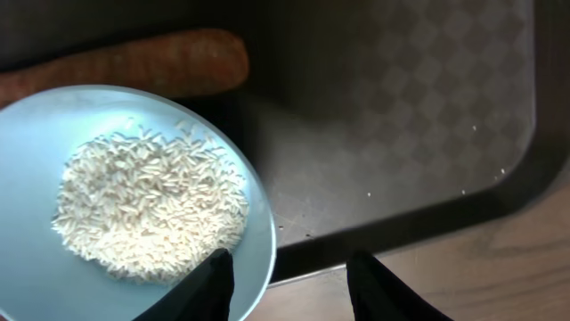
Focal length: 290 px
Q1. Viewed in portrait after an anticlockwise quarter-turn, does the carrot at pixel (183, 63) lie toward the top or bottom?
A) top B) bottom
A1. B)

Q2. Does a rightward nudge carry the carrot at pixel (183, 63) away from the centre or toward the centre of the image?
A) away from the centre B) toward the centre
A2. B)

